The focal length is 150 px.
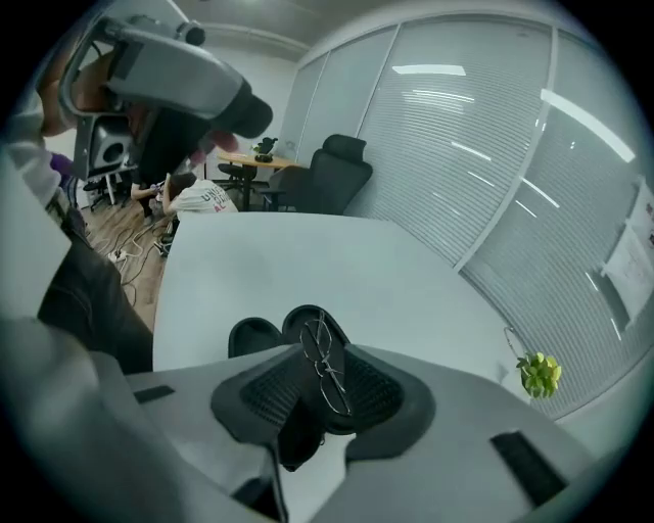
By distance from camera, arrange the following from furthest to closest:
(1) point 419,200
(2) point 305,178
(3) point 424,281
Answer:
(2) point 305,178 > (1) point 419,200 > (3) point 424,281

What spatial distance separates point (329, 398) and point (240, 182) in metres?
2.689

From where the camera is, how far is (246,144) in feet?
6.540

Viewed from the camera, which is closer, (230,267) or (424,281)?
(230,267)

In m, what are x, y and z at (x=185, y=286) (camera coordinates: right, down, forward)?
(-0.231, 0.037, 0.198)

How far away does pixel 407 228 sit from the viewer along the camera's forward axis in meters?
0.828

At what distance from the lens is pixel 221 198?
1031 mm

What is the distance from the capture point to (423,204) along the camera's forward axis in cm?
72.7

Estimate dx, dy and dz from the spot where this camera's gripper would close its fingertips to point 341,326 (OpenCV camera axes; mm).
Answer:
(30, 50, 136)

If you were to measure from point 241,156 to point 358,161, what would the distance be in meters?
1.176

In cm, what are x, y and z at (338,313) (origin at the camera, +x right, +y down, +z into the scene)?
(1.9, 8.6, 26.2)

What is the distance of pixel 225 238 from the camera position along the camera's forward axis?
12.39 inches

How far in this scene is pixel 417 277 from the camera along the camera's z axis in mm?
442

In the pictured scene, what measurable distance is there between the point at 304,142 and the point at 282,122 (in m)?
1.051

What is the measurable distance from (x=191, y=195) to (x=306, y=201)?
2.846 feet

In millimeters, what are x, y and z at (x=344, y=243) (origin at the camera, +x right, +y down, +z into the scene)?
(52, -60, 457)

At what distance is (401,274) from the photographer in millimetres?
424

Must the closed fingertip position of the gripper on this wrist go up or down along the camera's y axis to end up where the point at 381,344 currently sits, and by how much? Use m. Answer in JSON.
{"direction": "down", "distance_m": 0.083}

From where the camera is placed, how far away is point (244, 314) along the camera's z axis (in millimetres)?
207

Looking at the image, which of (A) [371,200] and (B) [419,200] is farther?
(A) [371,200]

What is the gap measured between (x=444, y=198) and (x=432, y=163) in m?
0.199

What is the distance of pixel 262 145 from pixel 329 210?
6.427 ft

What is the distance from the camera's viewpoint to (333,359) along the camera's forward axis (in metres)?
0.175

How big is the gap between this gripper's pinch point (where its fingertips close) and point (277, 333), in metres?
0.099

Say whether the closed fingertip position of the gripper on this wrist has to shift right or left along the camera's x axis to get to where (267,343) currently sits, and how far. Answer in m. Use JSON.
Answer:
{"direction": "left", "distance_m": 0.068}

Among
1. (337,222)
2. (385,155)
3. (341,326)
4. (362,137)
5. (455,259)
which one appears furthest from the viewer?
(362,137)

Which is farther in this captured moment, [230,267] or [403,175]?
[403,175]
